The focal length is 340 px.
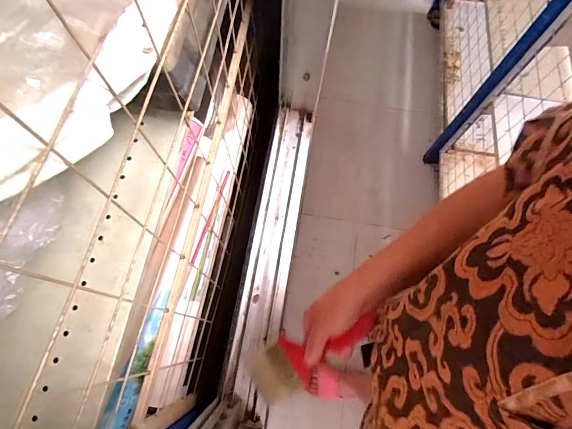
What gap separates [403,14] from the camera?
172.8 cm

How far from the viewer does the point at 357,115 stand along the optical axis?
1.53 metres

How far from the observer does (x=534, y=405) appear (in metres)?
0.18

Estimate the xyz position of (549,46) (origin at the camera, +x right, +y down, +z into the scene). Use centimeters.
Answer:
(67.3, -43.0, 86.4)

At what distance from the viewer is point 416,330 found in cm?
27.2

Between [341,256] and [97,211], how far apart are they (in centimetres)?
106.0

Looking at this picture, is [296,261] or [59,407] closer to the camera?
[59,407]

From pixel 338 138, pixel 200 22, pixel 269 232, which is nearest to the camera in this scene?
pixel 200 22

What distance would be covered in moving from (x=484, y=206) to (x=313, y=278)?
3.092ft

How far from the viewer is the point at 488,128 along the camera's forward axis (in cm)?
110.0

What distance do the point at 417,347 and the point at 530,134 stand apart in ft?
0.72

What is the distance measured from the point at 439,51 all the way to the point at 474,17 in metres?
0.25

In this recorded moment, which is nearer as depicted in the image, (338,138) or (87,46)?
(87,46)

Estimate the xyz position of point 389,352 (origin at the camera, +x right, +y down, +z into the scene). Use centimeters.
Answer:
(9.5, 12.7, 31.1)

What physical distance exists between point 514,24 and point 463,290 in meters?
1.14

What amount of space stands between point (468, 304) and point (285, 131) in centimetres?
48.6

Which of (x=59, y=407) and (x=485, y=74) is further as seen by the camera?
(x=485, y=74)

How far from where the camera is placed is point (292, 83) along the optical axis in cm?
61.5

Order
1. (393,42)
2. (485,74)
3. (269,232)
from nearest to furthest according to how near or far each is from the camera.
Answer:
(269,232) → (485,74) → (393,42)

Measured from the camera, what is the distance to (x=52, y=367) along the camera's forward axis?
0.30 metres

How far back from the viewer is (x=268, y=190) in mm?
606

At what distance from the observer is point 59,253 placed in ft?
1.05

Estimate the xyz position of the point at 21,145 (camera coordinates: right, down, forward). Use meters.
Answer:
(-0.123, -0.032, 0.157)
